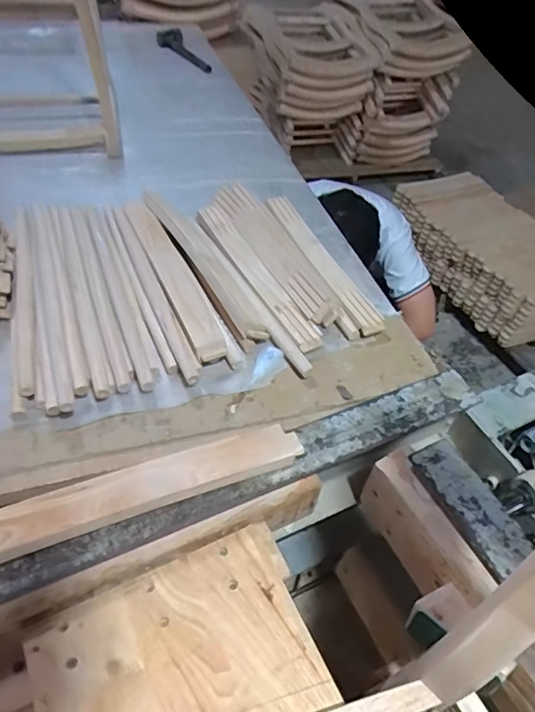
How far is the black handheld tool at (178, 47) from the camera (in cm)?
155.1
